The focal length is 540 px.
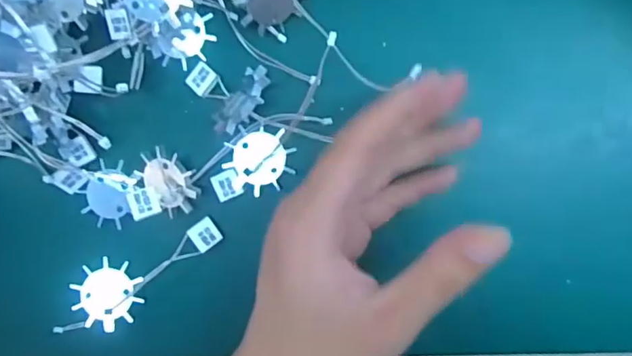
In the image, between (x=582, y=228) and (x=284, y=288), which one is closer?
(x=284, y=288)

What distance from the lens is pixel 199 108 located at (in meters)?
0.310

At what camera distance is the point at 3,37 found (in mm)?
261

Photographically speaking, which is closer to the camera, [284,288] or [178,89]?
[284,288]

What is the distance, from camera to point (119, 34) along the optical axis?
281 millimetres

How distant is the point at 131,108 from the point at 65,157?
48 mm

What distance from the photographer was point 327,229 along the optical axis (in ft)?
0.749

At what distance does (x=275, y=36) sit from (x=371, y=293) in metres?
0.153

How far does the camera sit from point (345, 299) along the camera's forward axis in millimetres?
230

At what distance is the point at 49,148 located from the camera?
29.5 centimetres

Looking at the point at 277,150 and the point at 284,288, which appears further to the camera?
the point at 277,150

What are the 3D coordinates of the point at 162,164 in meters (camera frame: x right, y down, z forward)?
(-0.086, -0.008, 0.298)

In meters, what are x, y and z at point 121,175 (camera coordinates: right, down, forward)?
(-0.114, -0.001, 0.310)

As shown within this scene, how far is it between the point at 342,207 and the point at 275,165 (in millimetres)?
80

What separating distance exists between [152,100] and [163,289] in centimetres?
11.4

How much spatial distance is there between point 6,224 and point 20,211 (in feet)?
0.040

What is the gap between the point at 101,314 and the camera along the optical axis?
0.997ft

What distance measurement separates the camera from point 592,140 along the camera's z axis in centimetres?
30.4

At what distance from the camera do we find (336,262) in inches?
9.03

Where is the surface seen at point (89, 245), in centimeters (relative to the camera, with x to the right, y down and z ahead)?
(-13.5, 4.0, 31.4)

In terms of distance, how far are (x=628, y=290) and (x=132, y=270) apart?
27.9 centimetres
